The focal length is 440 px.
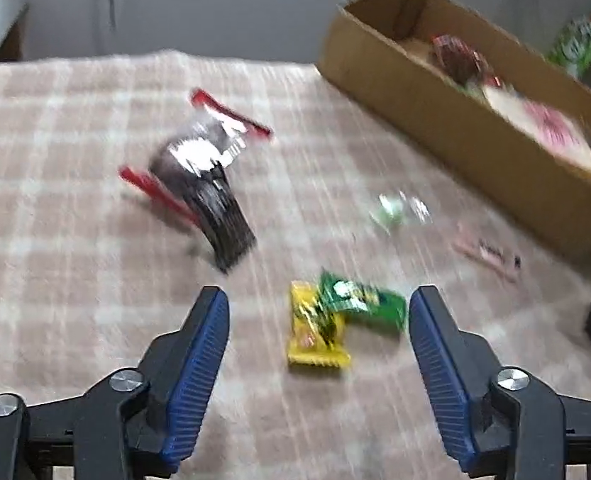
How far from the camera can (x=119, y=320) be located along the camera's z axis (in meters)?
0.181

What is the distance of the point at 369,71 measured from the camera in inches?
11.46

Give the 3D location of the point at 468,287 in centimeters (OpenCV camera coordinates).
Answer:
(9.9, 2.9, 23.7)

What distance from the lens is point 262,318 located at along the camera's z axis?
200 millimetres

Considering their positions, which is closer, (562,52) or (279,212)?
(279,212)

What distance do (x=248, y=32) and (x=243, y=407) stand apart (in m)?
0.674

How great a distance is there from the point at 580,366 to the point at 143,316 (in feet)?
0.793

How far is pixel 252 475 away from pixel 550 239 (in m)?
0.245

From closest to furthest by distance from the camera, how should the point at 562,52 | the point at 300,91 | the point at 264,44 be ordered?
the point at 300,91
the point at 264,44
the point at 562,52

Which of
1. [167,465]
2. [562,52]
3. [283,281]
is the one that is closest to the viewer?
[167,465]

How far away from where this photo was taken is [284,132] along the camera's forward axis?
279 millimetres

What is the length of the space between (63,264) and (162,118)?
0.117 meters

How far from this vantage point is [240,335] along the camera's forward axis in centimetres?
19.2

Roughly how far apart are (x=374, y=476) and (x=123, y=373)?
4.98 inches

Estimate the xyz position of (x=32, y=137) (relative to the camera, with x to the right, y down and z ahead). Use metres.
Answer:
(-0.160, -0.056, 0.224)

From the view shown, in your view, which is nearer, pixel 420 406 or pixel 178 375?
pixel 178 375

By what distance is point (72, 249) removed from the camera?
0.194 metres

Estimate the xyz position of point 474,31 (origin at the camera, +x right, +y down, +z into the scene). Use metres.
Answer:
(0.176, -0.202, 0.368)

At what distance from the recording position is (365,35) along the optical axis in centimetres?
27.4

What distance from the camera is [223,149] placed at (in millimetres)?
218

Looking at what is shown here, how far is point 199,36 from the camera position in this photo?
0.677 m

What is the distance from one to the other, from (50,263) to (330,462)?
154mm

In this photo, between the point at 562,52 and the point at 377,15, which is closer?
the point at 377,15
